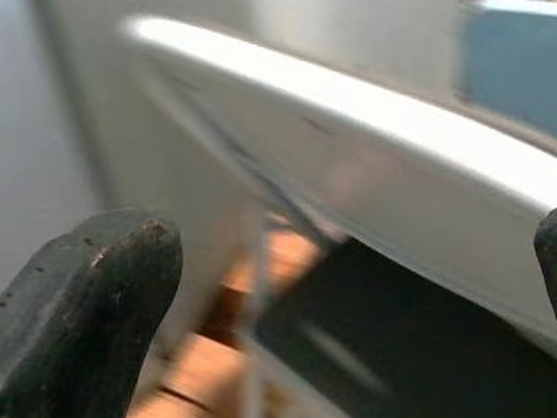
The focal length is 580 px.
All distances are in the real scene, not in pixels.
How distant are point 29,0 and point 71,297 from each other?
512 mm

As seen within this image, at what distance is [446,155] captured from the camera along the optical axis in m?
0.191

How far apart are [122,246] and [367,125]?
15.1 centimetres

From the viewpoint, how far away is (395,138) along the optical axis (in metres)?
0.206

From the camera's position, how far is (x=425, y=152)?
0.647 ft

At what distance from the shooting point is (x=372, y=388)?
49.0 cm

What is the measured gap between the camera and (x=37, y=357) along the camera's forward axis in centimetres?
6.2

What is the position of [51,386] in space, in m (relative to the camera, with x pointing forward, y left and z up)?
(0.063, 0.024, -0.019)

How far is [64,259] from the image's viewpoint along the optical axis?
2.90 inches

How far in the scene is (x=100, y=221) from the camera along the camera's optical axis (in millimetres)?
85

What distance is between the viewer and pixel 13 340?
0.063m

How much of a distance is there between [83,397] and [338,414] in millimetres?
447

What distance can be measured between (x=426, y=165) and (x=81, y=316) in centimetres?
15.8

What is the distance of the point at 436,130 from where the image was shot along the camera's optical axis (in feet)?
0.643

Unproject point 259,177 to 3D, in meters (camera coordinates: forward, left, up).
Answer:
(0.541, 0.017, 0.030)

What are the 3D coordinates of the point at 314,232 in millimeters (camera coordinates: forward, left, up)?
(628, -40, -25)
